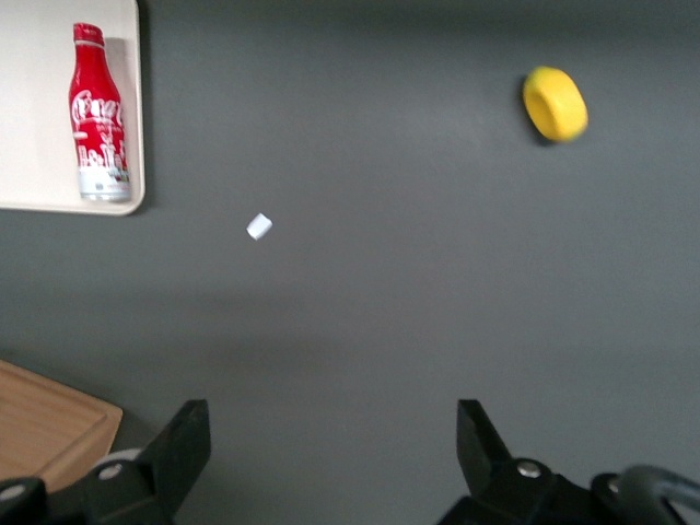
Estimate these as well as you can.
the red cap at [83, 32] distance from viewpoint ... 44.8 cm
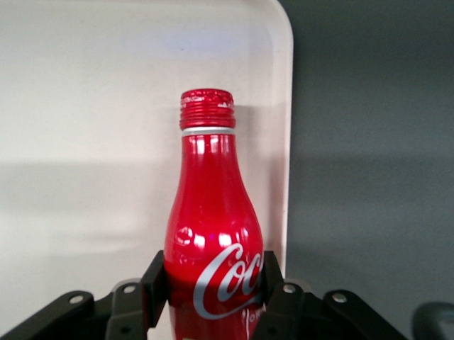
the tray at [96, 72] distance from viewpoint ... 16.3 cm
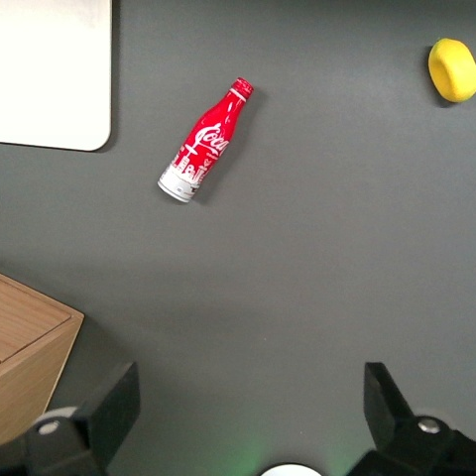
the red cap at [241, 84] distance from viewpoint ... 51.4 cm
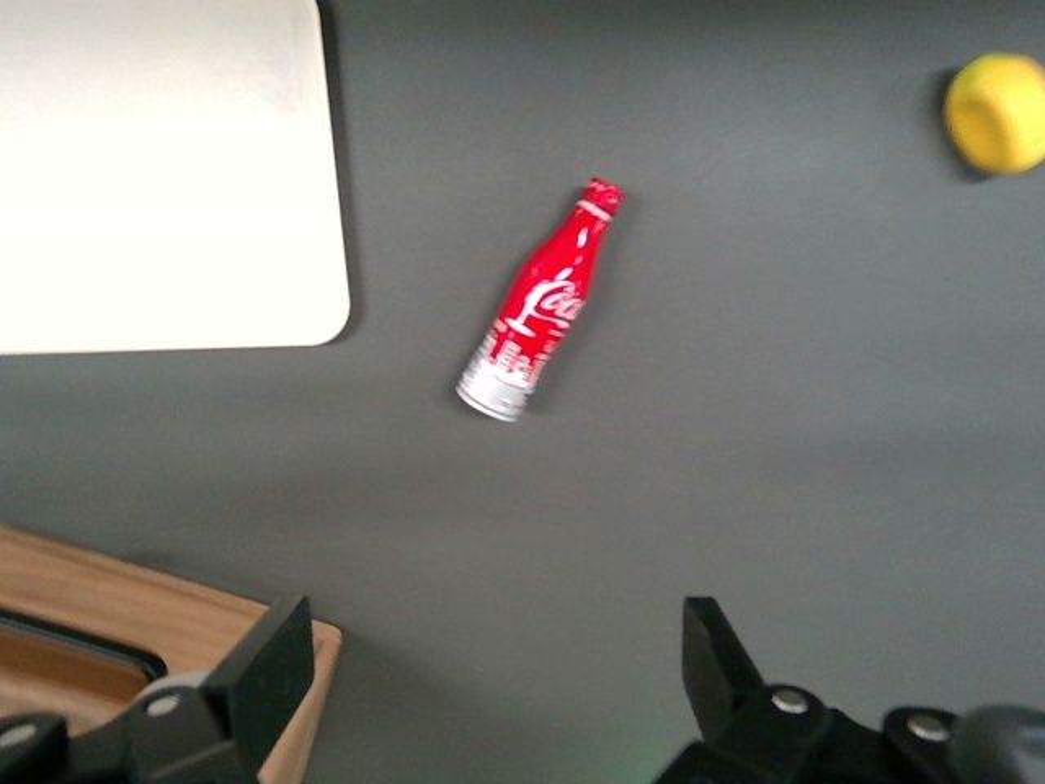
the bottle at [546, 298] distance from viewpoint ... 44.3 cm
